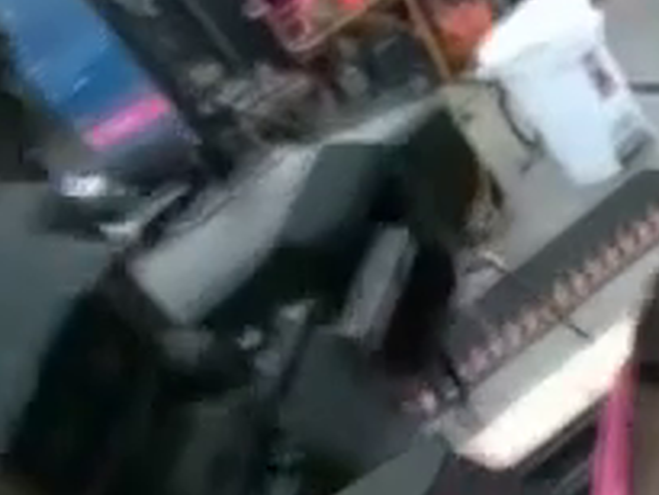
Tell me how far into the scene the surface at x=586, y=36 sits, measured from the camera. No need to be exact. Answer: 3.6 m.
Give the depth of the surface at x=72, y=56 relative to the camera. No need to be exact. Answer: 1.0 m.
Less than 0.3 m from the camera: is that where the surface at x=551, y=441 is? True or false? Answer: False.
Could you tell me how far apart the surface at x=647, y=81 and the surface at x=586, y=36 really are? No need to be exact. Answer: 0.9 m.
So how far away from us is the surface at x=647, y=81 in this picture? No need to be exact. Answer: 4.4 m.
Is the camera closer to the surface at x=487, y=236 than to the surface at x=496, y=393? True or false? Answer: False.
What's the z-distance of the surface at x=255, y=313 from the camera? No need to be exact. Answer: 0.3 m.
